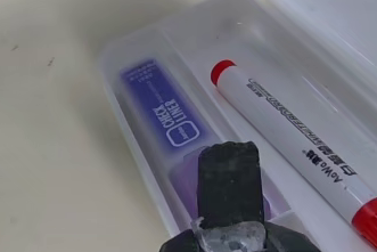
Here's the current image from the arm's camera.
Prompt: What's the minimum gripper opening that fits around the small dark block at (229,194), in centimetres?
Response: The physical width of the small dark block at (229,194) comes out to 1.4 cm.

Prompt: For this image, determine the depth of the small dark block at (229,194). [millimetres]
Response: The small dark block at (229,194) is at a depth of 100 mm.

